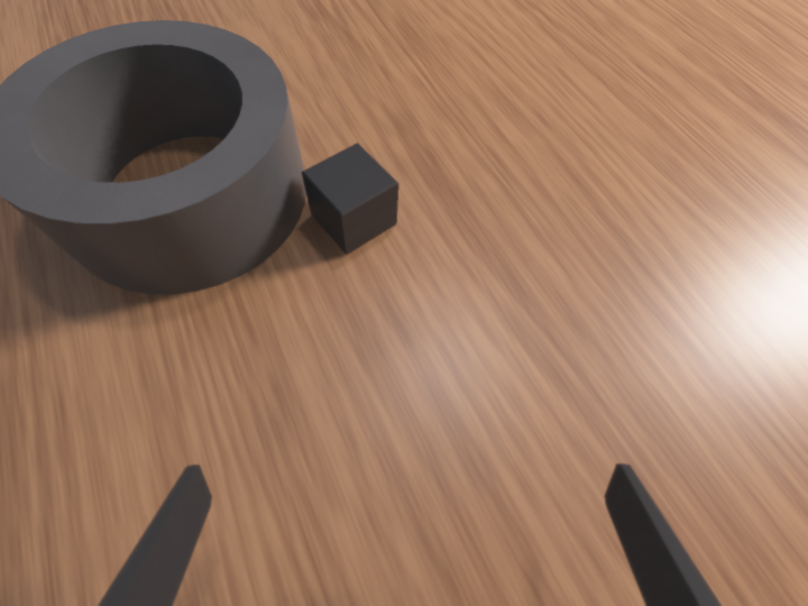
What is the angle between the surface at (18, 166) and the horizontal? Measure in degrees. About 0 degrees.
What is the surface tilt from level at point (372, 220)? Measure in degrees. About 90 degrees.
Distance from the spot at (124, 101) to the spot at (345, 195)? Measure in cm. About 11 centimetres.
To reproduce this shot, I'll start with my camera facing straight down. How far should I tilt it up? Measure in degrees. About 27 degrees.
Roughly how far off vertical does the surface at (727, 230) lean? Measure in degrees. About 90 degrees.
